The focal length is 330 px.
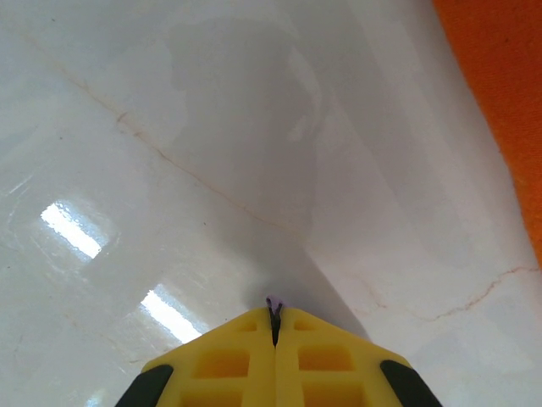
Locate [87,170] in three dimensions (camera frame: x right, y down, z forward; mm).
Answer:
(-50, -9, 90)

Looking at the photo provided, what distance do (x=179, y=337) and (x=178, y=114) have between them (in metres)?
0.07

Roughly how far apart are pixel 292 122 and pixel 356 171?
0.95 inches

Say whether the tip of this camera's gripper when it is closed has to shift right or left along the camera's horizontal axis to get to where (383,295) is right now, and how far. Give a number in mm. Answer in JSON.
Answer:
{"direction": "right", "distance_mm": 37}

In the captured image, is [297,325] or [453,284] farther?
[453,284]

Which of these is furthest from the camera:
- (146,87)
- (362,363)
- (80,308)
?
(80,308)

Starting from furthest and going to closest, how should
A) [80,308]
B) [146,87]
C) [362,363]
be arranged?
[80,308] > [146,87] > [362,363]

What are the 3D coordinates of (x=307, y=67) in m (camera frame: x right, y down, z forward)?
(0.010, -0.035, 0.087)

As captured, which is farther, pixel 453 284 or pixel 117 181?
pixel 453 284

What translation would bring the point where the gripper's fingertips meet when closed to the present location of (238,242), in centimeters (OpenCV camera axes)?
(-1.2, -2.3, 0.9)

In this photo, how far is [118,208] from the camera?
0.10m

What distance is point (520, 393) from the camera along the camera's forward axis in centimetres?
14.3

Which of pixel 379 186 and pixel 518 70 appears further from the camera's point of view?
pixel 379 186

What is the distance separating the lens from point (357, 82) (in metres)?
0.09

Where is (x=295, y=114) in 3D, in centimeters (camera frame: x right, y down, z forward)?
(0.7, -2.4, 9.1)

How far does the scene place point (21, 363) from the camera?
4.35 inches

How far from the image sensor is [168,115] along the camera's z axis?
0.287 ft

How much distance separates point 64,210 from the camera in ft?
0.31

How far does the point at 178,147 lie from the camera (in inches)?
3.57

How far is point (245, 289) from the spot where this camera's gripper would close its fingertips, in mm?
20

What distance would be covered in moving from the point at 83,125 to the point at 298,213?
6.4 centimetres

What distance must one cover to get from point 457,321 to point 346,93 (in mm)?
95

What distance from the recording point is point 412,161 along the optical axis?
0.325 ft

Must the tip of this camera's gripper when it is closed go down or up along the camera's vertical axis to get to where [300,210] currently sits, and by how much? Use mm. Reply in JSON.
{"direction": "up", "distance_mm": 33}

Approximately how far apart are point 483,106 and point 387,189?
1.30 inches

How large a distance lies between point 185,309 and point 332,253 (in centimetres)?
5.2

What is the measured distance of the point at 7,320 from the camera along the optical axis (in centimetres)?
10.4
